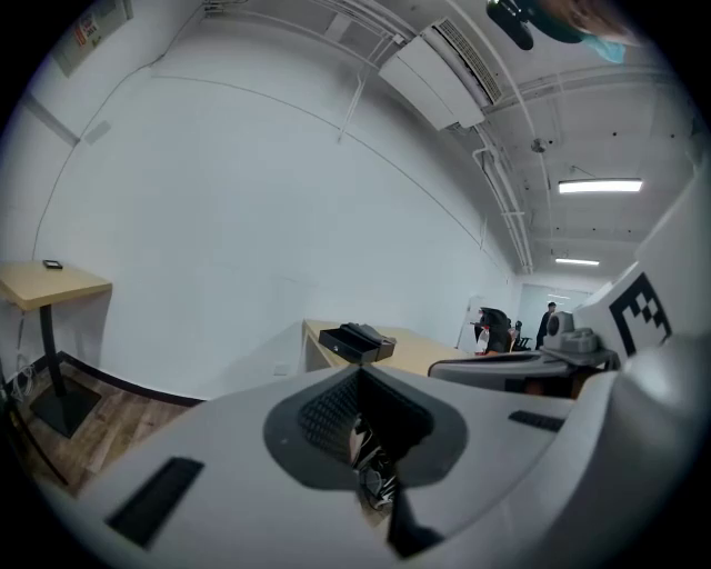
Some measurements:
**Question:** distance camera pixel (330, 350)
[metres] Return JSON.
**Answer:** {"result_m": 0.65}

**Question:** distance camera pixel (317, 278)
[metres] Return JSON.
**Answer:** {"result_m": 1.00}

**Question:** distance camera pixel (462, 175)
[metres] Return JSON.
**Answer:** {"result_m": 1.87}

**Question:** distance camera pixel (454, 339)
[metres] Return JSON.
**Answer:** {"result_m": 2.15}

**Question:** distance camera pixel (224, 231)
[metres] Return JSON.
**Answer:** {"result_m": 0.70}

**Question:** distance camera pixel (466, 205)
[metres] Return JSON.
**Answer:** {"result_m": 1.95}

